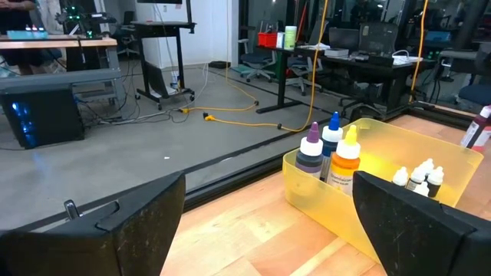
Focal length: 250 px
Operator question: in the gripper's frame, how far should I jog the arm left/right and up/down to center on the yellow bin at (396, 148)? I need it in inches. right 10.3 inches, down 4.4 inches
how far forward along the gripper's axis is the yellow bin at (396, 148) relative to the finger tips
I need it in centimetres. 32.5 centimetres
